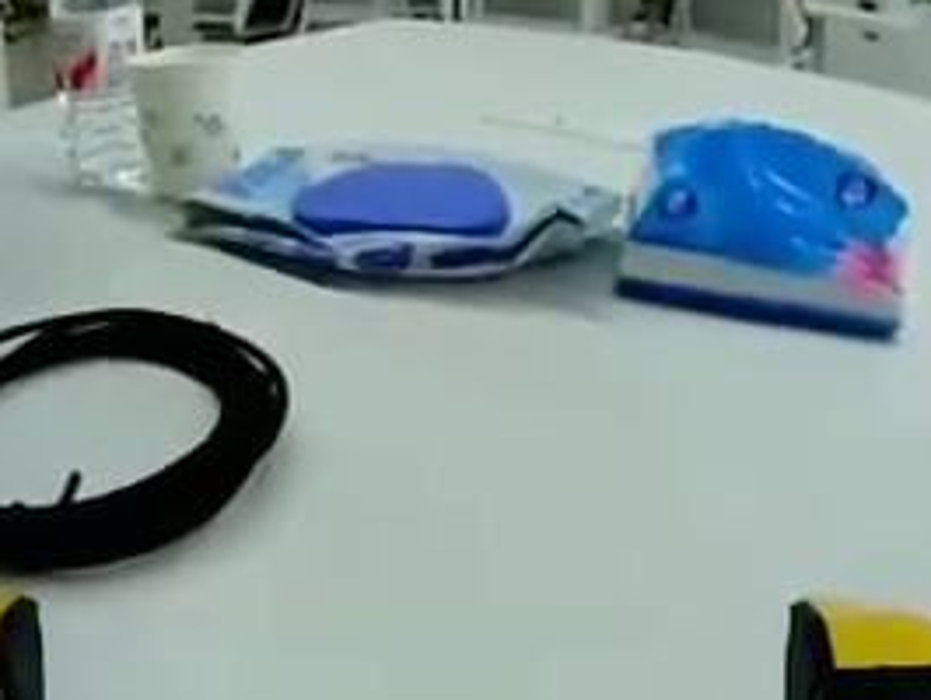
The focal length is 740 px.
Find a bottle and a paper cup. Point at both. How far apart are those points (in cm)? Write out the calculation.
Bottle: pixel (96, 8), depth ≈ 41.0 cm
Paper cup: pixel (180, 85), depth ≈ 39.1 cm
Difference across the image ≈ 8.7 cm
Depth difference = 41.0 − 39.1 = 1.9 cm
Distance = √(difference across the image² + depth difference²) = √(8.7² + 1.9²) = 8.9 cm
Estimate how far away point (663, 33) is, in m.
2.834
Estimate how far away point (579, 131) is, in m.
0.565
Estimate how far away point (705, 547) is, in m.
0.185
